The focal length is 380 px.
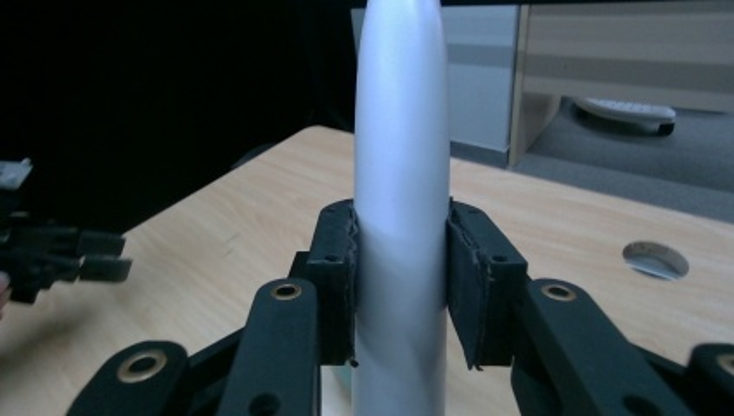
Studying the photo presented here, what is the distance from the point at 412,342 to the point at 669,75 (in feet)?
4.382

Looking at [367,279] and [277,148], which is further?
[277,148]

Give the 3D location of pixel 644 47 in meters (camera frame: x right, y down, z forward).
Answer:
(0.787, -0.452, 1.055)

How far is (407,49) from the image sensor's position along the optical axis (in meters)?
0.087

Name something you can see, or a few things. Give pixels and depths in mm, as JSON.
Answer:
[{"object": "toothbrush", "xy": [402, 208], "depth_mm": 90}]

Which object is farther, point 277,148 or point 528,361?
point 277,148

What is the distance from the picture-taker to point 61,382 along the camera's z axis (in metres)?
0.330

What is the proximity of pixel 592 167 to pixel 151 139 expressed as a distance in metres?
1.535

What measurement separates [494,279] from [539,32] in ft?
4.501

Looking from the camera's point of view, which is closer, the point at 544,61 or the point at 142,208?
the point at 142,208

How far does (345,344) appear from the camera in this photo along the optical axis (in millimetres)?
77

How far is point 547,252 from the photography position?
1.217ft

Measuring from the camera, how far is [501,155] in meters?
1.501

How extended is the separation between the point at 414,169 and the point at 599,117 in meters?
1.997

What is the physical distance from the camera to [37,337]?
37.8 cm

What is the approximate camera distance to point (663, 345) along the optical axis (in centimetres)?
27.9

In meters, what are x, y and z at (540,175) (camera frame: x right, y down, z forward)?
(0.675, -0.122, 1.452)

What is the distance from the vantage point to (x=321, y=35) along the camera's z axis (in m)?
1.346
